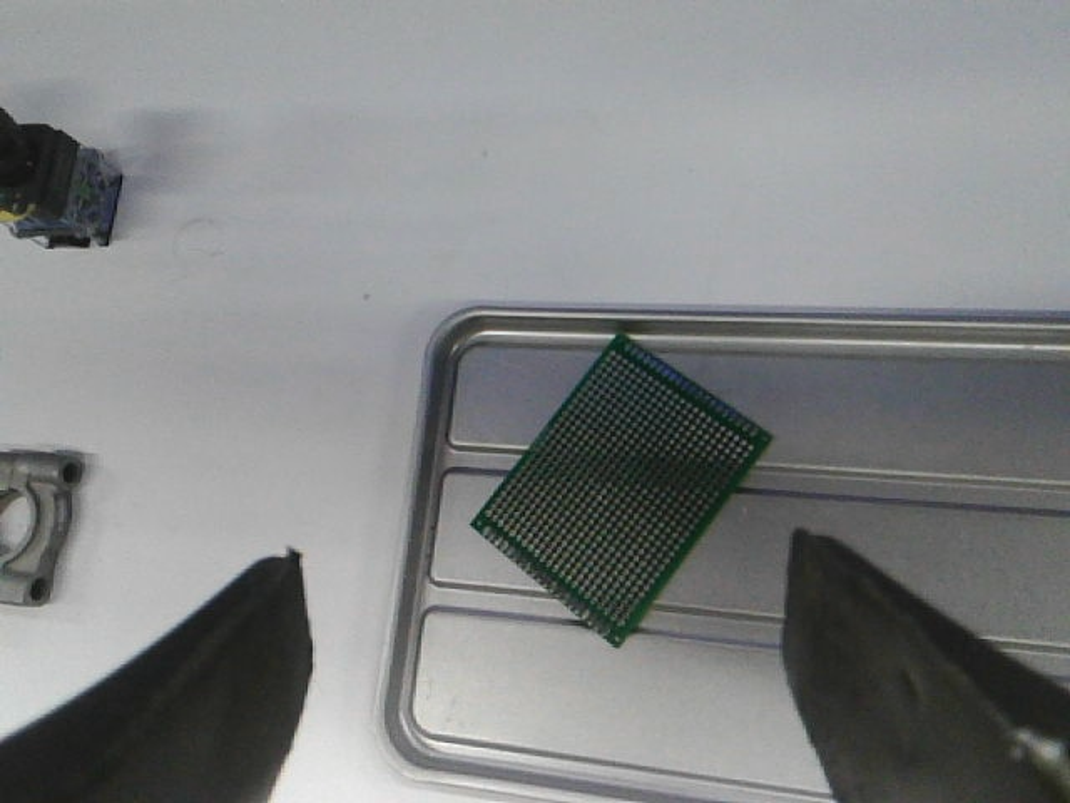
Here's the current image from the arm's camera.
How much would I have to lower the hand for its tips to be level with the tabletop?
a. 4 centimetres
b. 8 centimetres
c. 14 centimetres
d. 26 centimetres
c. 14 centimetres
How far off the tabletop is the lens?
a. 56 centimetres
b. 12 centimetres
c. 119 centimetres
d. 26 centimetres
d. 26 centimetres
